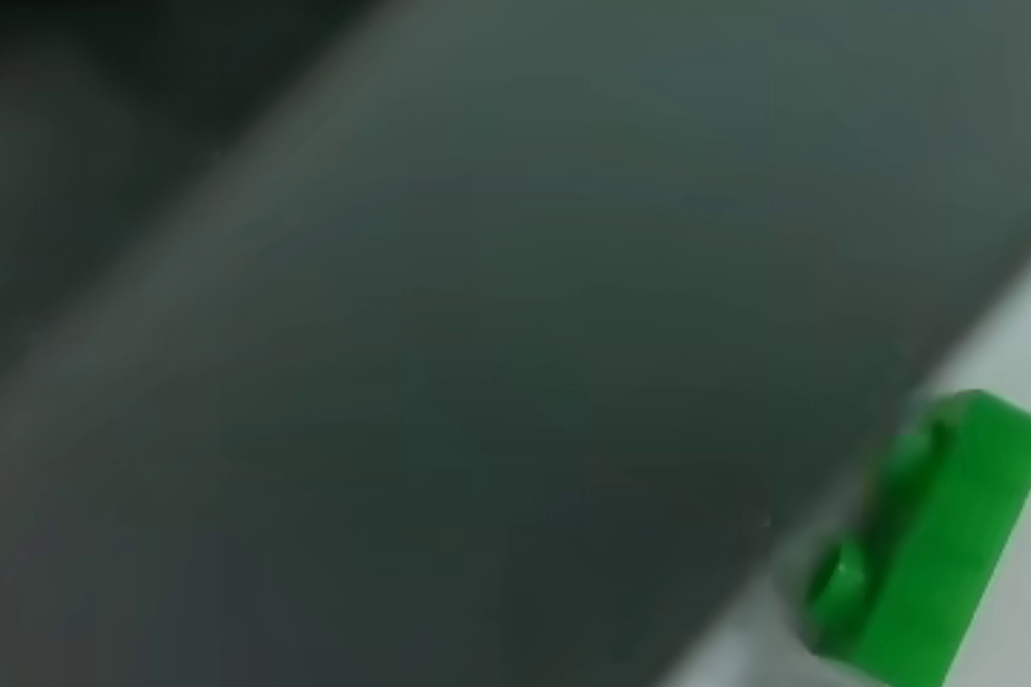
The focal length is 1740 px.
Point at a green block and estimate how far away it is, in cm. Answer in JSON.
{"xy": [894, 591], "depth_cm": 17.6}
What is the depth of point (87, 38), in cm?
18.0
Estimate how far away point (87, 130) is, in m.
0.18
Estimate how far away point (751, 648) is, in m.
0.19
